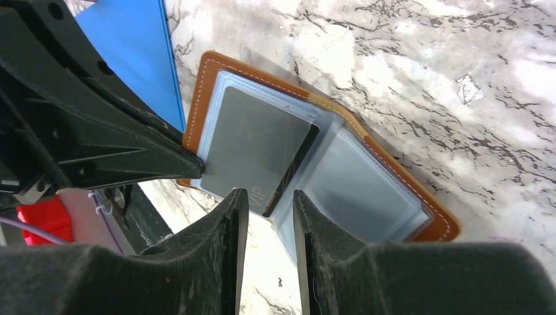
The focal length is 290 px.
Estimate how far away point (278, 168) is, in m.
0.168
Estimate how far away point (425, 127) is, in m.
0.132
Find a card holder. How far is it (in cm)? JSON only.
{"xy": [278, 140], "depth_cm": 15.7}
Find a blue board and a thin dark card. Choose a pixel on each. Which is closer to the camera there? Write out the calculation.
Blue board: pixel (124, 25), depth ≈ 28.6 cm
Thin dark card: pixel (259, 136), depth ≈ 15.9 cm
Compare the depths: 15.9 < 28.6
Answer: thin dark card
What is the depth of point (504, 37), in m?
0.107
